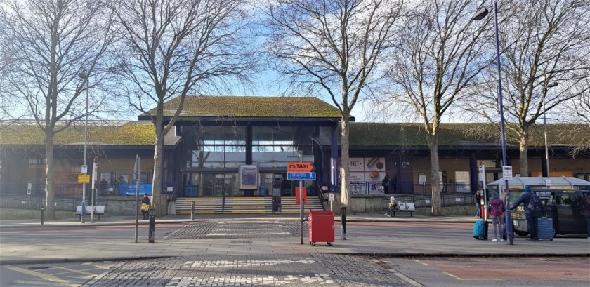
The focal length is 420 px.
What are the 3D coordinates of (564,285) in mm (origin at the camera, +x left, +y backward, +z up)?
(-5343, -8281, -2828)

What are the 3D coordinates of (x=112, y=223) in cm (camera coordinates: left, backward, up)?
(1043, -2380, -456)

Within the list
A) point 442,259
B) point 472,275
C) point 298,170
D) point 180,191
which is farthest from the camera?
point 180,191

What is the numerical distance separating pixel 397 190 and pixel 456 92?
11.7 m

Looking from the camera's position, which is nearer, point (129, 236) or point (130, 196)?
point (129, 236)

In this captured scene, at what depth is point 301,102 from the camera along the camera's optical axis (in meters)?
40.0

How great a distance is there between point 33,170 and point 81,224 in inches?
689

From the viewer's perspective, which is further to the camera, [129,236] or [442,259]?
[129,236]

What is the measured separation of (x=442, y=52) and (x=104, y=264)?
24.3 metres

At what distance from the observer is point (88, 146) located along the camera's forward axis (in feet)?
107

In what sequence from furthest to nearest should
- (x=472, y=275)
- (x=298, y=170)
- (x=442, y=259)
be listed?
1. (x=298, y=170)
2. (x=442, y=259)
3. (x=472, y=275)

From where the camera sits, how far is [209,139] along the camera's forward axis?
3738 cm

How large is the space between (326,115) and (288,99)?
15.9ft

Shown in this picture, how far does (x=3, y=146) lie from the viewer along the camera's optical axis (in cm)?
3155

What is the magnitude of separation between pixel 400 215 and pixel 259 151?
13.7 m

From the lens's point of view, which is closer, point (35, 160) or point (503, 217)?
point (503, 217)

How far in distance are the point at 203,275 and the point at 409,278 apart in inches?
175

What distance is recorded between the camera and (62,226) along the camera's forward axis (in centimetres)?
2322

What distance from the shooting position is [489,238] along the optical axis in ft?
53.9

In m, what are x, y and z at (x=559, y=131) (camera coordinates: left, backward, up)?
(-23.60, -37.25, 1.07)

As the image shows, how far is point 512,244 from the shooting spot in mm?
14305

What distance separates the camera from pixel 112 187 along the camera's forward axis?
111 ft

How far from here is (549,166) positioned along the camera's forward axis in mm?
39562
